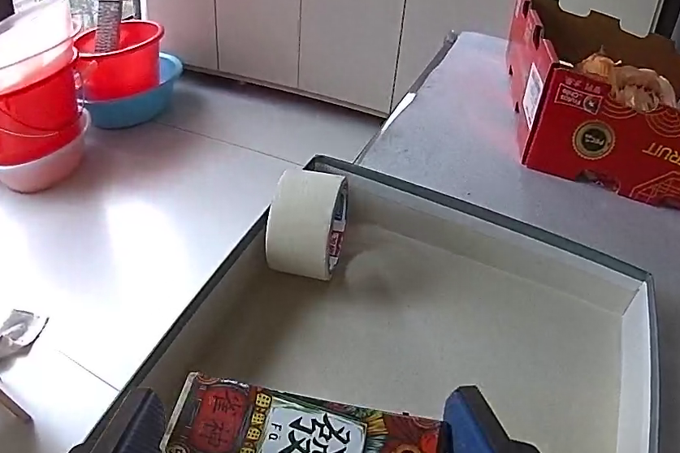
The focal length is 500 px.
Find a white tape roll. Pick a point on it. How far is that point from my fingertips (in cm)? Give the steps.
Where the fingertips would meet: pixel (302, 398), depth ~ 13.1 cm
White tape roll: pixel (308, 210), depth ~ 22.3 cm
Ahead = object depth - fingertip depth = 22.3 - 13.1 = 9.2 cm
Right of the fingertips ~ 0.3 cm
Down from the fingertips ~ -6.1 cm
Straight-line distance = sqrt(ahead**2 + right**2 + down**2) = sqrt(9.2**2 + 0.3**2 + (-6.1)**2) = 11.0 cm
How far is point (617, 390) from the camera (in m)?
0.21
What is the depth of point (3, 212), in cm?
110.5
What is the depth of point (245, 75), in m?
1.46
